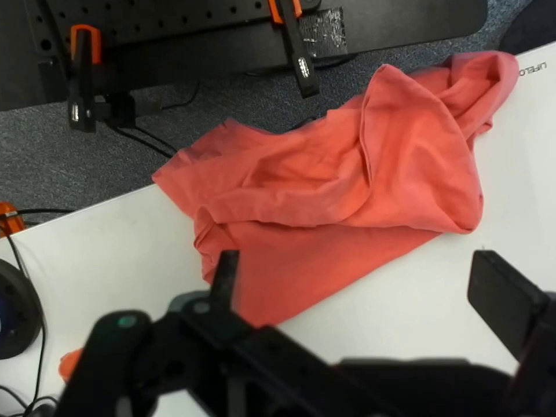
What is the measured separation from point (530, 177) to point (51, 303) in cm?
66.0

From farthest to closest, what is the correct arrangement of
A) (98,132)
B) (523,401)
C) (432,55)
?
(98,132) > (432,55) > (523,401)

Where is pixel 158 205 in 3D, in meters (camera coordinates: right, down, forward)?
(-0.156, -0.004, 0.550)

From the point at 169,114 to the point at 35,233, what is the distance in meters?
0.723

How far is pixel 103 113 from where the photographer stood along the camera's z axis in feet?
1.589

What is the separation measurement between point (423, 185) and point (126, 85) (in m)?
0.340

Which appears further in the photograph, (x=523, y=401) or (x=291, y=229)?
(x=291, y=229)

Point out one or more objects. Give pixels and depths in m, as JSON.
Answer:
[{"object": "white table", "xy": [541, 174], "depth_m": 0.495}, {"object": "red shirt", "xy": [304, 186], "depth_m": 0.464}]

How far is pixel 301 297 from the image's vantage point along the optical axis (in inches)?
22.08

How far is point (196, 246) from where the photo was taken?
52.3 cm

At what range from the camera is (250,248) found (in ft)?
1.792

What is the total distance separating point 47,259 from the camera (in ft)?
1.972

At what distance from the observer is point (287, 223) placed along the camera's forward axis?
461 mm

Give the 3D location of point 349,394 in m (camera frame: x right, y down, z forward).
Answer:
(0.013, 0.033, 0.075)

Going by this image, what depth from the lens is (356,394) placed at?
0.248ft

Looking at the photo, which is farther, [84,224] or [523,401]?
[84,224]

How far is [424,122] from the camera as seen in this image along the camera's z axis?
1.458 feet

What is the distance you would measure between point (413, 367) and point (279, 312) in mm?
485
